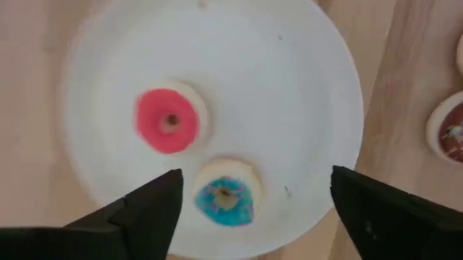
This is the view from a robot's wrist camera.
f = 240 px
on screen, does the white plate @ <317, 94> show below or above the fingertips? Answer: In the photo, the white plate @ <317, 94> is above the fingertips.
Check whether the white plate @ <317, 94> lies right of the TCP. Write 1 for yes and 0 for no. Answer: 1
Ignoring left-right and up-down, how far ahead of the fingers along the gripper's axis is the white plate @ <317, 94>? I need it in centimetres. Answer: Looks like 5.7 centimetres.
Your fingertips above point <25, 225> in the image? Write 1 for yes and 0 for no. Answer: 1.
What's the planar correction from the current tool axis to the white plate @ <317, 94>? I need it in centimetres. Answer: Shift 4.5 centimetres to the right and 2.6 centimetres up.
